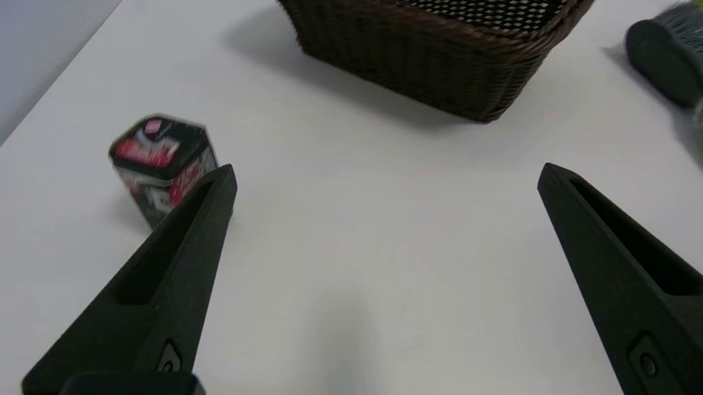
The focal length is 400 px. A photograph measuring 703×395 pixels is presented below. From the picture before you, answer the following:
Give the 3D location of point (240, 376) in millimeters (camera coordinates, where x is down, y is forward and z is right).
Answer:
(95, 215, -59)

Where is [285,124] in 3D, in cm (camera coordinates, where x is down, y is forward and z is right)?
(-6.6, 36.6, -6.0)

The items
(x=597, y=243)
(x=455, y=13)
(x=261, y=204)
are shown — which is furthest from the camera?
(x=455, y=13)

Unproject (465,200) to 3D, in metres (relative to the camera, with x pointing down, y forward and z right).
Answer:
(0.002, 0.300, 0.086)

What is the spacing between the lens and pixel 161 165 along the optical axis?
21.2 centimetres

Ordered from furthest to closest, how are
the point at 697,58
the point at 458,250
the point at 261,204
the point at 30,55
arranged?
the point at 30,55, the point at 697,58, the point at 261,204, the point at 458,250

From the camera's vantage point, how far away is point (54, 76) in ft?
1.420

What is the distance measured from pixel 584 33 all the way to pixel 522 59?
0.918ft

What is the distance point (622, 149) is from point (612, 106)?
6.8 cm

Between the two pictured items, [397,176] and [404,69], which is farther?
[404,69]

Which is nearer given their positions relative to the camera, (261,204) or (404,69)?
(261,204)

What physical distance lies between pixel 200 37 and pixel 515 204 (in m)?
0.408

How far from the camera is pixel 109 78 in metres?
0.423

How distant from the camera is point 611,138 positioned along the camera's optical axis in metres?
0.349

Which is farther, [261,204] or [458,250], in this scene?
[261,204]

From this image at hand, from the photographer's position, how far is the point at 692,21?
39.4 centimetres

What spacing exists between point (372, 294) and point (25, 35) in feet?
1.394

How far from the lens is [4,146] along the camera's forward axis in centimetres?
34.9

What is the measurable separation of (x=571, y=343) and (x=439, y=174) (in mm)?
149

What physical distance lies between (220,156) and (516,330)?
10.08 inches

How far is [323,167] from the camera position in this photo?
326 mm

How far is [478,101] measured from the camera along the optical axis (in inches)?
13.59

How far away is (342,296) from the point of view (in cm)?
24.6
